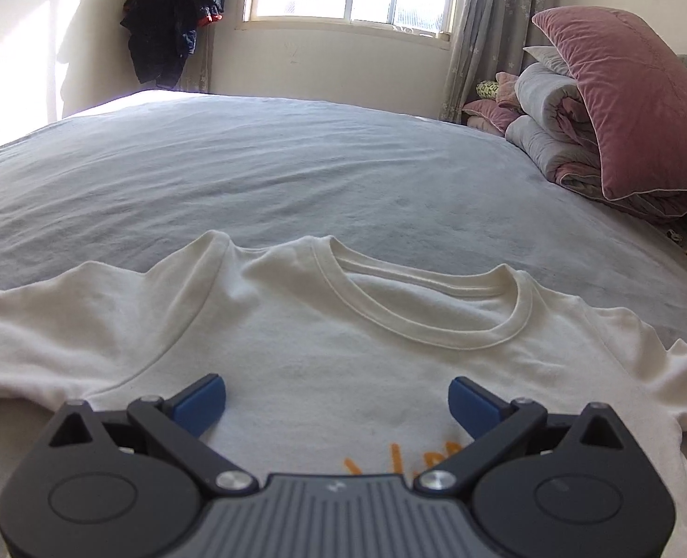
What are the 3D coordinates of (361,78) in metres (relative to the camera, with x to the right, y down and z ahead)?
(0.124, -1.318, 2.023)

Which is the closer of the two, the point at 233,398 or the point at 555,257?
the point at 233,398

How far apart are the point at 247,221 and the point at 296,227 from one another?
44 millimetres

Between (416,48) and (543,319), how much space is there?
7.497 ft

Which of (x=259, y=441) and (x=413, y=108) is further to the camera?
(x=413, y=108)

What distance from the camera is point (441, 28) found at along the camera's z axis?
1.854m

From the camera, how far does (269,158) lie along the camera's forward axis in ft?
1.506

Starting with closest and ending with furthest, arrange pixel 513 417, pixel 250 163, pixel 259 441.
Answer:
pixel 513 417
pixel 259 441
pixel 250 163

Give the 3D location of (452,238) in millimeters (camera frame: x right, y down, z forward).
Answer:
(103, -39, 319)

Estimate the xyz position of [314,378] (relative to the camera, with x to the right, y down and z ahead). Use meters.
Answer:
(-0.014, 0.046, 0.156)

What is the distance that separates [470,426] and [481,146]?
934 millimetres

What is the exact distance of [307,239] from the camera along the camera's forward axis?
237mm

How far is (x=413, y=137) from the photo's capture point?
75.0cm

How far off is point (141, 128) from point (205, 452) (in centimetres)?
81.0

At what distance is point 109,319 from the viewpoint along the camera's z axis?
0.162 m

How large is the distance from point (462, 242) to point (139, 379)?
28.4 centimetres

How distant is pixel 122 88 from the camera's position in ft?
5.345

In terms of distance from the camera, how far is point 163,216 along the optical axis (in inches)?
11.10

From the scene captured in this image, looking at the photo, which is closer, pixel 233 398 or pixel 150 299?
pixel 233 398

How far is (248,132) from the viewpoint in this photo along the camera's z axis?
599 millimetres

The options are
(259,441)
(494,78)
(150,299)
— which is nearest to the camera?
(259,441)

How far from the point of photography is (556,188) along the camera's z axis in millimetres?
627

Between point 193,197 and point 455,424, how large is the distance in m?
0.306
